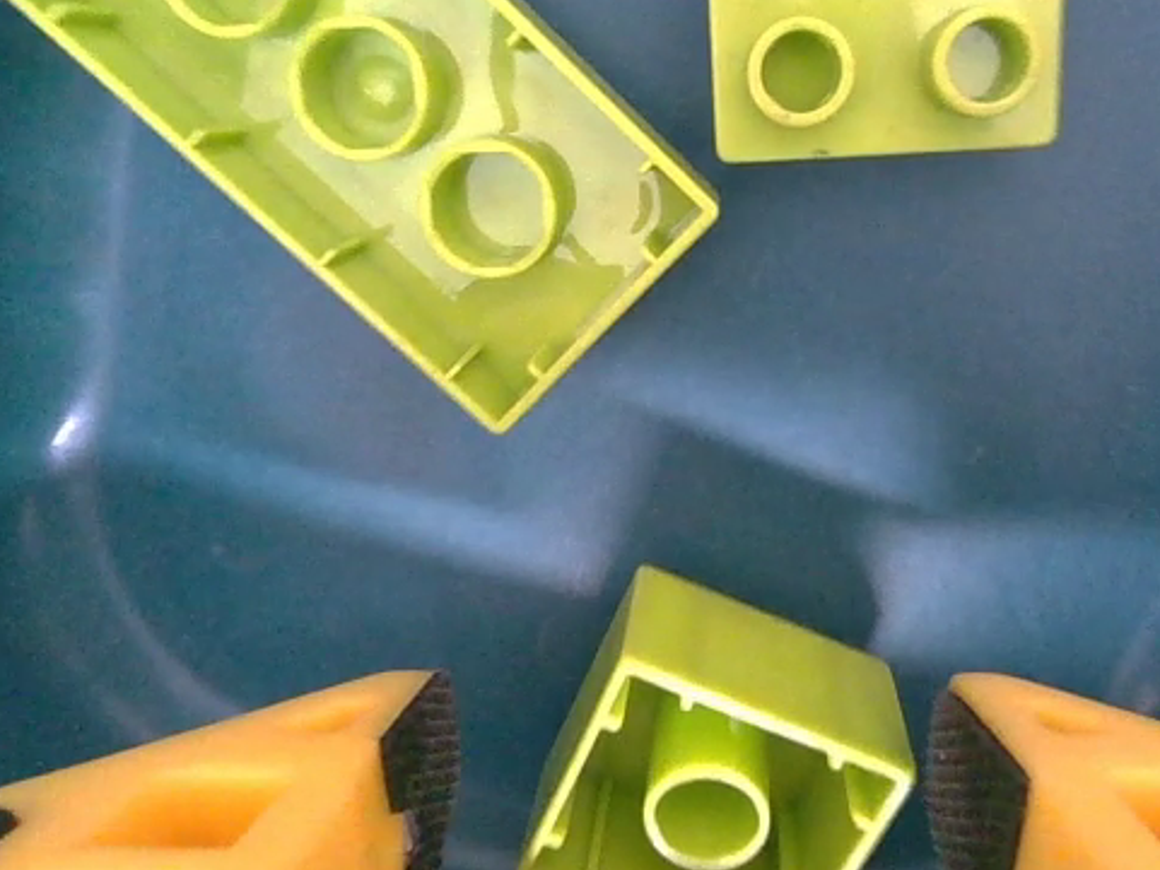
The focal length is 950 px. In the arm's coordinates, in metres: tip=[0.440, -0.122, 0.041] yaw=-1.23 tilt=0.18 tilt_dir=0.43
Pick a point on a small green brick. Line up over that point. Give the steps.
Small green brick: at (717, 786)
Where the gripper would land: (692, 716)
Offset right in the image ≈ 0.003 m
Offset up in the image ≈ -0.013 m
Image right, in the arm's axes = (cos(yaw), sin(yaw)) = (cos(-1.23), sin(-1.23)) = (0.334, -0.942)
Image up, in the arm's axes = (-sin(yaw), cos(yaw)) = (0.942, 0.334)
Move = offset right × image right + offset up × image up = 0.003 × (0.334, -0.942) + (-0.013) × (0.942, 0.334) = (-0.011, -0.007) m
Goal = tip + move = (0.440, -0.122) + (-0.011, -0.007) = (0.429, -0.129) m
Length of the move = √((-0.011)² + (-0.007)²) = 0.013 m
Lined up to begin with (within 0.02 m)? 0.013 < 0.02, so yes
